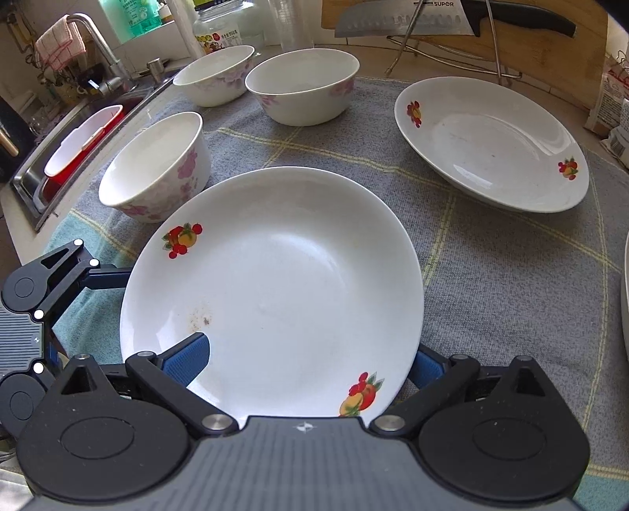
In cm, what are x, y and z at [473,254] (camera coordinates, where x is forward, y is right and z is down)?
(16.8, 11.0, -1.0)

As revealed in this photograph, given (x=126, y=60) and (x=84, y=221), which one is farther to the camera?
(x=126, y=60)

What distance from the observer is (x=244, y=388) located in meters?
0.153

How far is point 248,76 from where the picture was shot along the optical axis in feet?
0.780

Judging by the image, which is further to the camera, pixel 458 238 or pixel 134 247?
pixel 134 247

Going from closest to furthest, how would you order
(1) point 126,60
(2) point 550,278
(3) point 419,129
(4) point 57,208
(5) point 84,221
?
(2) point 550,278 < (3) point 419,129 < (5) point 84,221 < (4) point 57,208 < (1) point 126,60

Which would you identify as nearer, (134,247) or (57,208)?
(134,247)

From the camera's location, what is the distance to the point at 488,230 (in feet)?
0.571

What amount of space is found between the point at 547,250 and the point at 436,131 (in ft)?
0.452

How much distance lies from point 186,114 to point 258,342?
0.204m

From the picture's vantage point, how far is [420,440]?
0.048 m

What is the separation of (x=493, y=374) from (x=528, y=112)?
27.3 cm

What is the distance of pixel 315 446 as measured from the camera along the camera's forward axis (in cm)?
4.7

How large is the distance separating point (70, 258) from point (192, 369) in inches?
5.92

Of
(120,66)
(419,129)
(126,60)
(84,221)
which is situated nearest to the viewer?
(419,129)

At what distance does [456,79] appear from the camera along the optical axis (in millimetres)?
218

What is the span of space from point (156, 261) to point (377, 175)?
175mm

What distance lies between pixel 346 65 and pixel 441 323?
24.5 cm

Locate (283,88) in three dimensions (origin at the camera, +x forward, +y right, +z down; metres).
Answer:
(0.267, -0.022, -0.190)

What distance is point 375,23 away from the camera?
0.814 ft

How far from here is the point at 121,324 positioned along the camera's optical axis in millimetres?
156

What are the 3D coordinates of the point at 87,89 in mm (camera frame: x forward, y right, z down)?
(626, -715, -594)

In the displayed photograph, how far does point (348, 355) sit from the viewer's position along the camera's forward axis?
15.0cm
